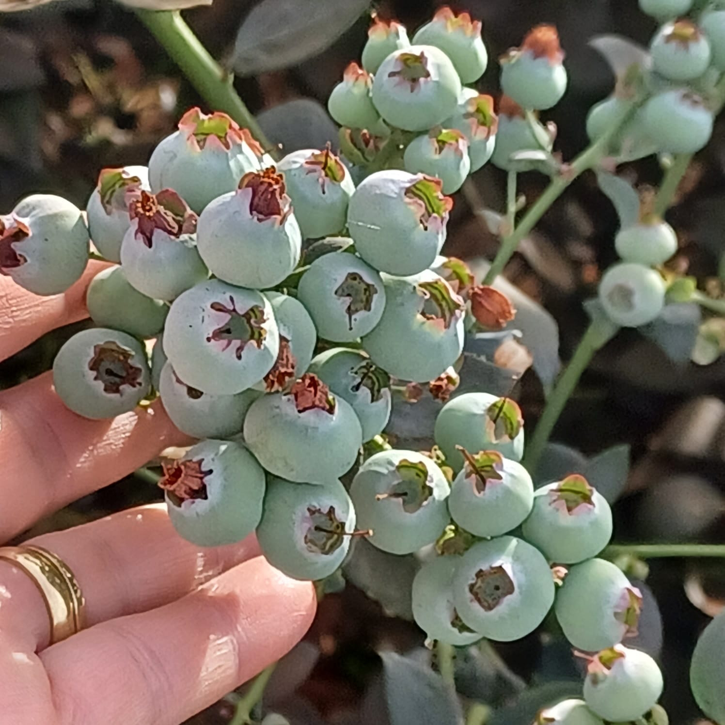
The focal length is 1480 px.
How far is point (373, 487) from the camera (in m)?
0.223
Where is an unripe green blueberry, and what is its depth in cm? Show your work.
Position in the image: (251, 232)
Edges: (238, 285), (270, 166)
Span in pixels = √((270 - 238)² + (285 - 166)²) = 123 px
True span ≈ 1.6 cm
Depth = focal length × true span / span in pixels = 1480 × 1.6 / 123 = 19.3 cm
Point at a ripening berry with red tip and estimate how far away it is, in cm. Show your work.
Position in the image: (205, 157)
Edges: (149, 176), (256, 141)
Span in pixels = √((256 - 149)² + (176 - 141)²) = 113 px
True span ≈ 1.5 cm
Depth = focal length × true span / span in pixels = 1480 × 1.5 / 113 = 19.6 cm
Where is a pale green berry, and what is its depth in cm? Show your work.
Position in the image: (214, 493)
Edges: (204, 546), (225, 441)
Span in pixels = √((225 - 204)² + (546 - 441)²) = 107 px
True span ≈ 1.5 cm
Depth = focal length × true span / span in pixels = 1480 × 1.5 / 107 = 20.7 cm
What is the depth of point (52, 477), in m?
0.292
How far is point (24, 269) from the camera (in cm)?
21.5
